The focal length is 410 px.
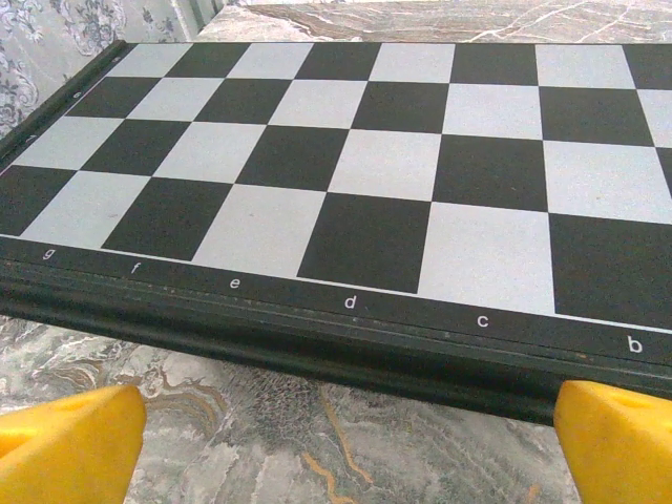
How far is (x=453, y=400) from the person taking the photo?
139 mm

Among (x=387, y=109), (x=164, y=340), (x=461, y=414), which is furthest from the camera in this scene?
(x=387, y=109)

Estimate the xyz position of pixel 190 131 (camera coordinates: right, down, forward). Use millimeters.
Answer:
(-71, -57, 194)

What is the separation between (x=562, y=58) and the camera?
7.77 inches

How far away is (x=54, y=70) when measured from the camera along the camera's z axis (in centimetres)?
29.4

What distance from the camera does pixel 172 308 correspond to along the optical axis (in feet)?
0.46

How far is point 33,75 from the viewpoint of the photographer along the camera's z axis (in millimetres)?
280

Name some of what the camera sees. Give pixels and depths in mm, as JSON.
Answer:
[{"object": "chessboard", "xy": [347, 158], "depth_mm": 169}]

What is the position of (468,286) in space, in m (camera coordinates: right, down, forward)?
(0.039, 0.010, 0.125)

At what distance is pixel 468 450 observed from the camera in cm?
13.4

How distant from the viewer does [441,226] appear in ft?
0.46

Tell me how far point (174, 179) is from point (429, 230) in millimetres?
109

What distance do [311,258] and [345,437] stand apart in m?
0.06

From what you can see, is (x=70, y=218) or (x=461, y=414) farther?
(x=70, y=218)

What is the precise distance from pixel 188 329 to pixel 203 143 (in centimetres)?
8.6

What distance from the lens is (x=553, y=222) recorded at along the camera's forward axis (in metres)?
0.14

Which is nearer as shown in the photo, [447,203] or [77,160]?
[447,203]

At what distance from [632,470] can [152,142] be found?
0.676ft
